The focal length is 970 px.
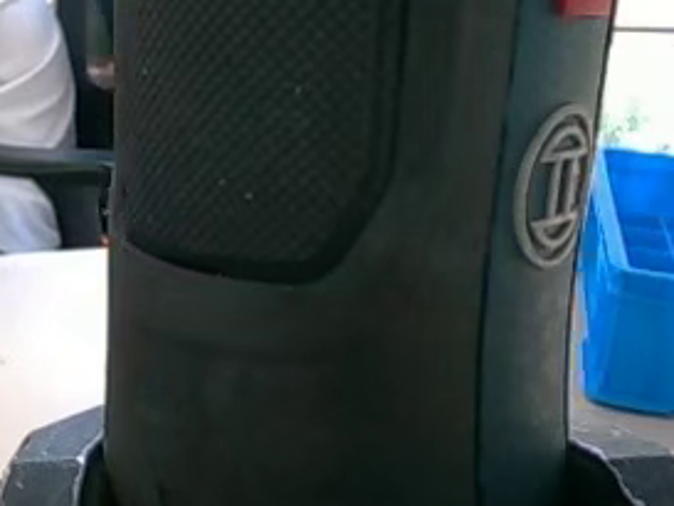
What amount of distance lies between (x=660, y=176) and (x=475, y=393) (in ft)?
2.33

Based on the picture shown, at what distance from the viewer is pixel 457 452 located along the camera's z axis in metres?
0.07

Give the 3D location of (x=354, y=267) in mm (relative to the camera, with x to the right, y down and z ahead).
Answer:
(1, 1, 62)

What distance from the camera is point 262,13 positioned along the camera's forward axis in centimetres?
6.2

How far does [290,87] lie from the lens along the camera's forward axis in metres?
0.06

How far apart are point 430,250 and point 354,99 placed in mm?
11

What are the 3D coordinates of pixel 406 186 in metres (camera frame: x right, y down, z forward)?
(0.004, -0.004, 0.061)

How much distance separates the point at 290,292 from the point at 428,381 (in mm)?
11

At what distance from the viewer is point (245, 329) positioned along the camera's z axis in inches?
2.55

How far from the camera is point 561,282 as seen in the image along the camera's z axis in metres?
0.07

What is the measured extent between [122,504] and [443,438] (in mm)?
26

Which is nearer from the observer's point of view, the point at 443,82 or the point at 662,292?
the point at 443,82

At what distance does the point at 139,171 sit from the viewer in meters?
0.07

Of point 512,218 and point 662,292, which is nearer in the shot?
point 512,218

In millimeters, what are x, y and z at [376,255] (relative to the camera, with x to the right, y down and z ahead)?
(2, 0, 62)

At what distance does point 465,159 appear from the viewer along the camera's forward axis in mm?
62

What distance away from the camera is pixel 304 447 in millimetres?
65

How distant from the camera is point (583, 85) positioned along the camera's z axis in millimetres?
67
